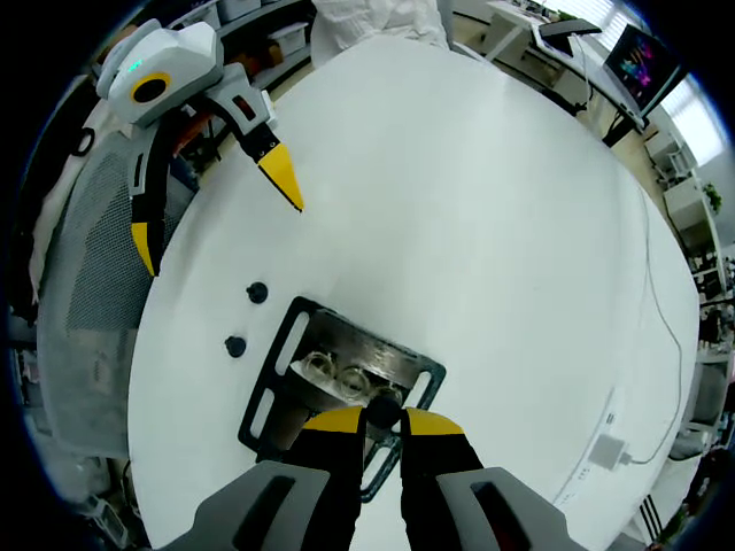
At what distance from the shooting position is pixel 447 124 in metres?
0.228

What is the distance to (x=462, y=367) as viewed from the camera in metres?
0.190

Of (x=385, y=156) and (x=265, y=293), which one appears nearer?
(x=265, y=293)

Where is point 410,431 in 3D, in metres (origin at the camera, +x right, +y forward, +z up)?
(0.013, 0.086, -0.055)

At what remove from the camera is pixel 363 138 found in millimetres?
220

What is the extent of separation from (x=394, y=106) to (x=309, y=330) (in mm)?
269

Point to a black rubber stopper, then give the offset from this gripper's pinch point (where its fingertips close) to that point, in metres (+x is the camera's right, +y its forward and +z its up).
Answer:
[386, 408], offset (0.000, -0.011, 0.003)

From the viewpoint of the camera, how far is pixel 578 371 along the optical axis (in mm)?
192

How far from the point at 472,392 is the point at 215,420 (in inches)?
9.58

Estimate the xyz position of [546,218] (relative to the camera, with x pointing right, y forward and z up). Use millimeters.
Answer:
(185, 215, 82)

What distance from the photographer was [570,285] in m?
0.205

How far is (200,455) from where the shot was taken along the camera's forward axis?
0.539 ft

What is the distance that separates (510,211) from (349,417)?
0.233 metres

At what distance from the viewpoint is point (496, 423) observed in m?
0.183

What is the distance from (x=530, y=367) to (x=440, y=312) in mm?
108

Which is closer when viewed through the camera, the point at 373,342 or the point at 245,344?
the point at 373,342

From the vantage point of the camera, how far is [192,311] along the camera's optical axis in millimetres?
187

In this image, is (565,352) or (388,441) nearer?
(388,441)
